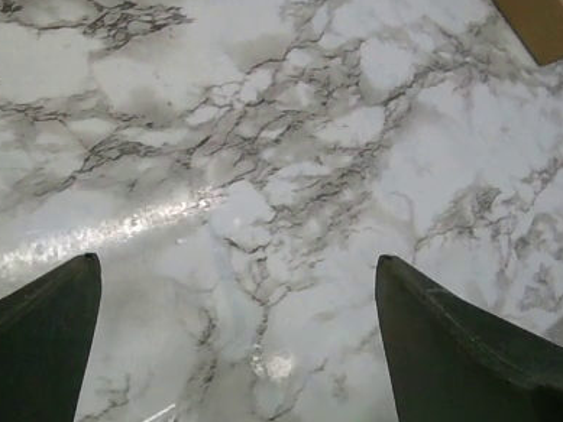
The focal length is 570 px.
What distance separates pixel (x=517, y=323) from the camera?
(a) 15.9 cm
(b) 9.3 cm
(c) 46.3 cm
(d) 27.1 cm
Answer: c
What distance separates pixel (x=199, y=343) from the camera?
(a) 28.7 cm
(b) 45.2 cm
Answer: a
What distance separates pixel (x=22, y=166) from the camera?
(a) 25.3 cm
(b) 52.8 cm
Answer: a
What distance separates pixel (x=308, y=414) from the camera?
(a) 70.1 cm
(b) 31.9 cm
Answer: b
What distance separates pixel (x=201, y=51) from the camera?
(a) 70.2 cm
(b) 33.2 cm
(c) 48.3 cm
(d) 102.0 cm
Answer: b
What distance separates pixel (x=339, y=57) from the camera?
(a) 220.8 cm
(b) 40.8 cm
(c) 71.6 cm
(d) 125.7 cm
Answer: b
